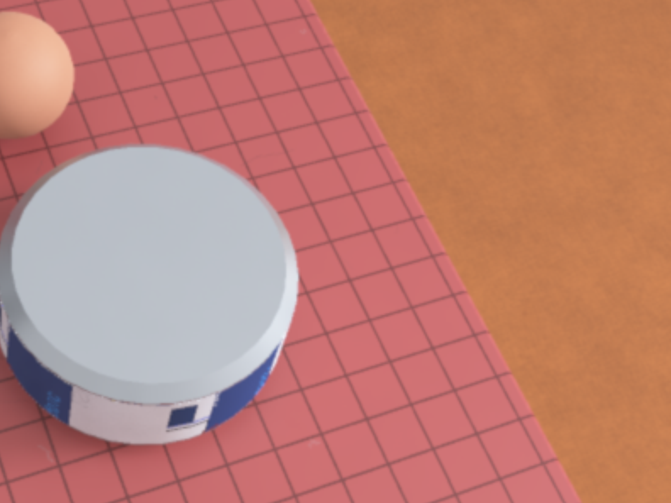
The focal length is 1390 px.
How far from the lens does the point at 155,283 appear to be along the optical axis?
1.254 ft

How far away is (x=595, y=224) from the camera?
166.2 cm

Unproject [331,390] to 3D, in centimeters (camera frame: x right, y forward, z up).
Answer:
(-0.1, 41.6, -4.1)

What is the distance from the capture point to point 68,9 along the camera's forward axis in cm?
47.2

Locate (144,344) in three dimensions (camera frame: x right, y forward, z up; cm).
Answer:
(-5.1, 37.2, -2.5)

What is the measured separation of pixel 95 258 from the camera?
383mm

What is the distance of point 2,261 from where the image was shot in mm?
379

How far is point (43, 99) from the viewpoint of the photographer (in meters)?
0.416

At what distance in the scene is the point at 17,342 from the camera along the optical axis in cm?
37.4

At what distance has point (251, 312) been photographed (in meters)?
0.384

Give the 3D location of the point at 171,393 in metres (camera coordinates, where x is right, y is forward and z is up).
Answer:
(-0.043, 0.368, -0.038)

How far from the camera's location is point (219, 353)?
0.375 meters
